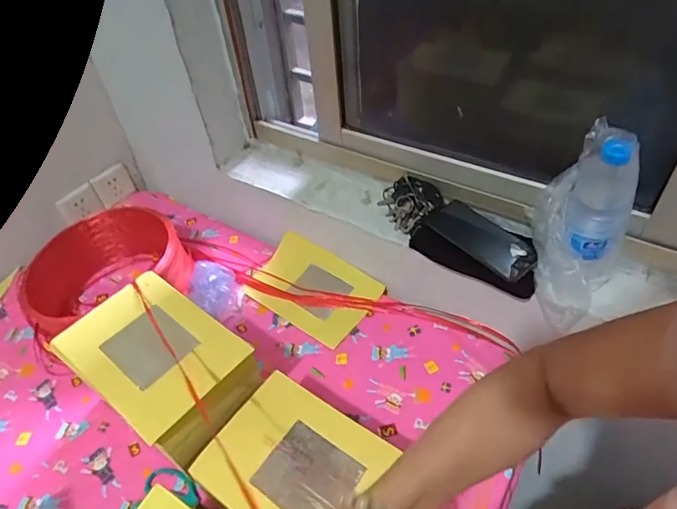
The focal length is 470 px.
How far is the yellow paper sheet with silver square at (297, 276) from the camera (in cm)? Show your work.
Endpoints: (268, 260), (362, 319)
True span ≈ 21.0 cm
Span in the image = sqrt((362 - 268)^2 + (319 - 260)^2) = 111 px
Depth = focal length * true span / span in the image = 470 * 21.0 / 111 = 88.9 cm
